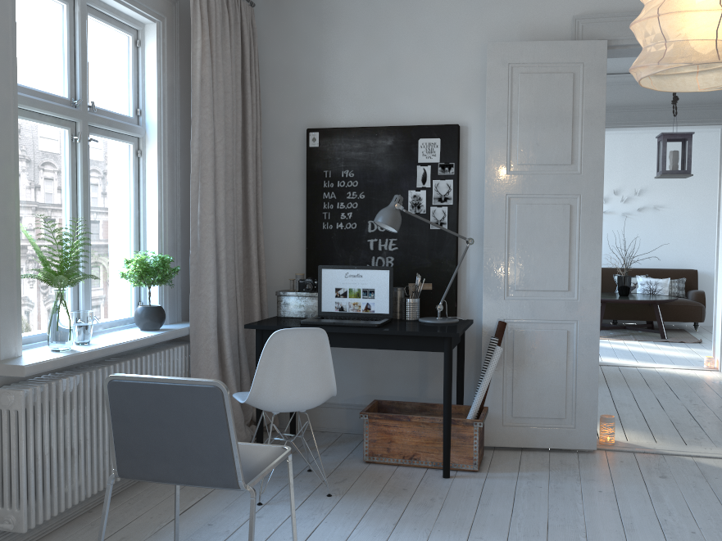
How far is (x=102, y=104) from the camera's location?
3.61 metres

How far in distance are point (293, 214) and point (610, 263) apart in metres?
7.44

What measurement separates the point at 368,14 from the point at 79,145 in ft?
6.53

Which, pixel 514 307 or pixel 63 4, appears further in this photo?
pixel 514 307

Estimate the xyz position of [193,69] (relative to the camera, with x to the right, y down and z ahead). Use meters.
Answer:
(-0.86, -1.04, 3.79)

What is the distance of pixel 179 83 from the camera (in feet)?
13.3

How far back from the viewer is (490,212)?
415 centimetres

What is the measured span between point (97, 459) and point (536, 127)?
285 cm

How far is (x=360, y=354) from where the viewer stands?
4567mm

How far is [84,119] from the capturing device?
3394 mm

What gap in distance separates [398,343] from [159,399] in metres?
1.72

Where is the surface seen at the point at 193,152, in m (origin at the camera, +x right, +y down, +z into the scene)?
(-0.87, -0.61, 3.80)

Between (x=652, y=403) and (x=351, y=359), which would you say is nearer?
(x=351, y=359)

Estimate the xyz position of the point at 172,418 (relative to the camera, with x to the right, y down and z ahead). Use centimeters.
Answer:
(-58, 46, 226)

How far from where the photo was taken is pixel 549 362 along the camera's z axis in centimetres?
415

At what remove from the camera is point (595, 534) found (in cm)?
300

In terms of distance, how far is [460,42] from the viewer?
14.2ft

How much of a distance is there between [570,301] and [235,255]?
194cm

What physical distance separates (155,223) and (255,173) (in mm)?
821

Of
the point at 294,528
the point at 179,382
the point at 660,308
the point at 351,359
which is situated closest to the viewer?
the point at 179,382

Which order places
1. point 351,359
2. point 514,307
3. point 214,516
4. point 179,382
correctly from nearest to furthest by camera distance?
point 179,382
point 214,516
point 514,307
point 351,359

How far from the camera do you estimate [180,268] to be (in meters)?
4.08

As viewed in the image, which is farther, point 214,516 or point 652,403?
point 652,403
